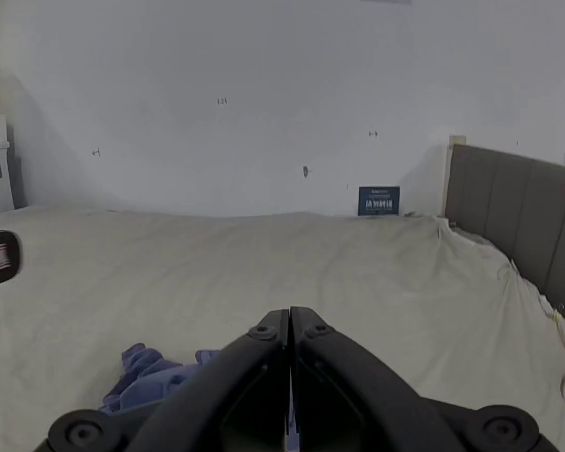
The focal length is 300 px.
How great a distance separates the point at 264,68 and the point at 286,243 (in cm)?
68.5

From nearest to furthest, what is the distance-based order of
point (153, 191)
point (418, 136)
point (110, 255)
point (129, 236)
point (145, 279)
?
point (145, 279)
point (110, 255)
point (129, 236)
point (418, 136)
point (153, 191)

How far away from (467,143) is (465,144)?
0.10 meters

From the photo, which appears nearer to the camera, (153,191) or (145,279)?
(145,279)

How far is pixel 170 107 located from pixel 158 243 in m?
0.59

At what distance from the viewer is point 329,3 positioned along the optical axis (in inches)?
36.57

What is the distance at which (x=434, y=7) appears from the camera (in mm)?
889

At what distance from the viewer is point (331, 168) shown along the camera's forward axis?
1161 mm

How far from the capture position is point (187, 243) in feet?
2.94

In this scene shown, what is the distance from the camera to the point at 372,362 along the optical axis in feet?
0.24

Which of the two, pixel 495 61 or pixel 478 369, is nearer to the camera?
pixel 478 369

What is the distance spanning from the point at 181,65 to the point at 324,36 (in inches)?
23.56

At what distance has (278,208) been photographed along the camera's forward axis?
122.7 cm

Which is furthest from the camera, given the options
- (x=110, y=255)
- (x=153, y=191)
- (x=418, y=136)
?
(x=153, y=191)

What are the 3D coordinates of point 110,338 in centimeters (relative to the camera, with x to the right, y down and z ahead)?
(-31.7, 21.9, 47.3)

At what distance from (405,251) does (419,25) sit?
91.7 cm

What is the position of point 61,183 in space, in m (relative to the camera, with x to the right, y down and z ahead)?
(-1.159, -0.177, 1.263)

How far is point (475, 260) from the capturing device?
683 millimetres

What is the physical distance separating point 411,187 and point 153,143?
112.5cm

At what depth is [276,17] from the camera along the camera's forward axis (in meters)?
0.96

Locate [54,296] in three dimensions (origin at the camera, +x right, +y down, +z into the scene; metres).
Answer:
(-0.532, 0.184, 0.554)

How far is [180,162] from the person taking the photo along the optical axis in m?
1.19
